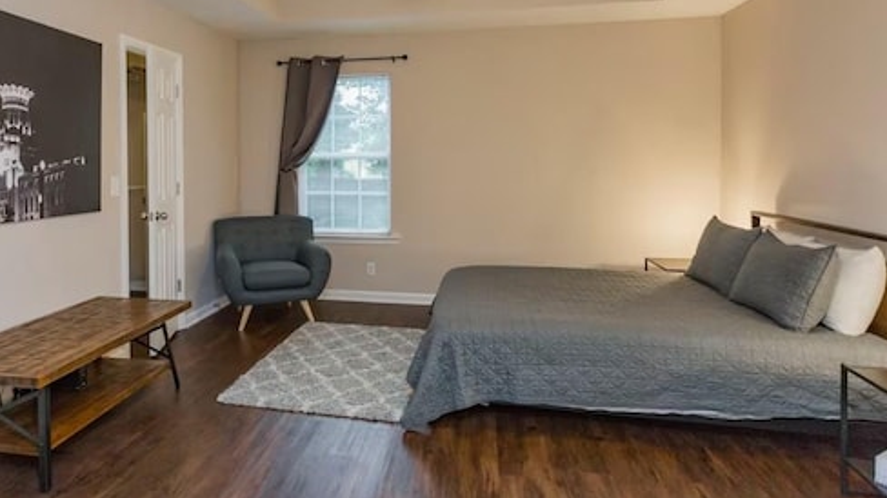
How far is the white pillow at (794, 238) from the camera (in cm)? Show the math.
Opposite edges: (767, 231), (828, 244)
Actual size ~ 33.7 cm
Size in pixels = sqrt((828 - 767)**2 + (244 - 231)**2) = 62 px
Focal length ~ 610 px
Depth = focal length * actual size / size in pixels = 610 * 33.7 / 62 = 331.6 cm
